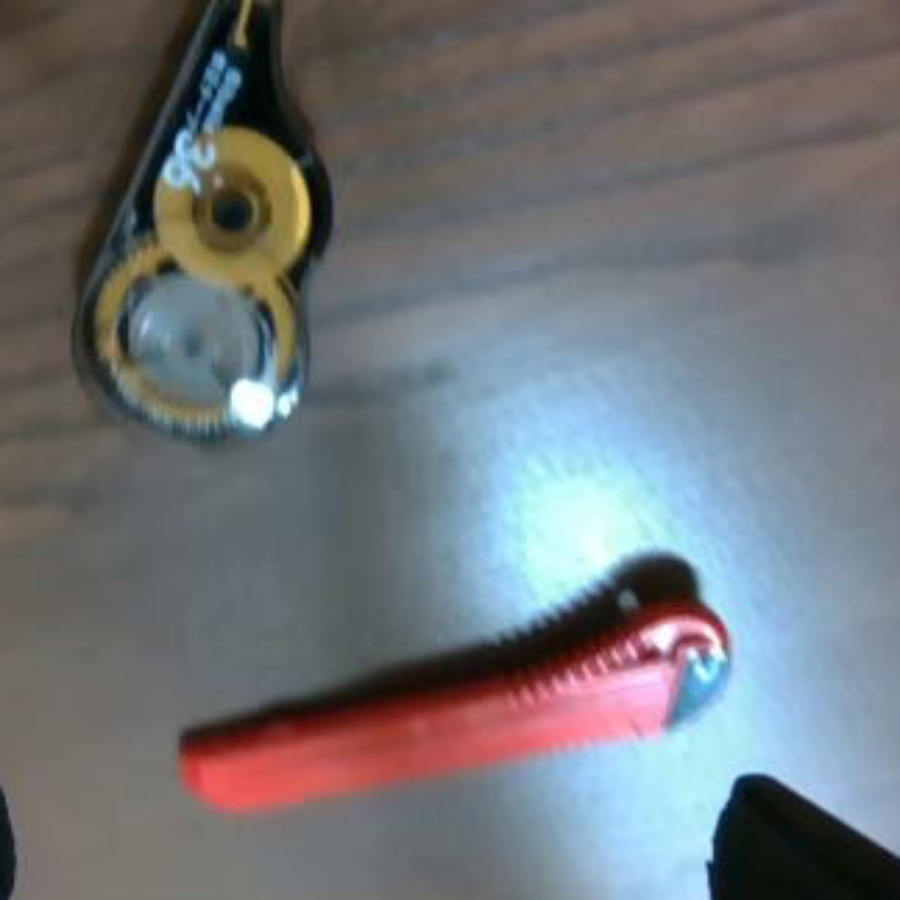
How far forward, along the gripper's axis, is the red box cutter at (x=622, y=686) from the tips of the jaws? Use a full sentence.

Only counting the approach direction, the red box cutter at (x=622, y=686) is forward of the fingertip plane by 4.5 inches.

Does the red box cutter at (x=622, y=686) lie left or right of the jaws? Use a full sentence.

To grasp the red box cutter at (x=622, y=686), the jaws have to slide right.

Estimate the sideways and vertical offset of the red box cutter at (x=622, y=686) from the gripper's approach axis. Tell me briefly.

You'd move 2.7 inches right and 2.8 inches down.

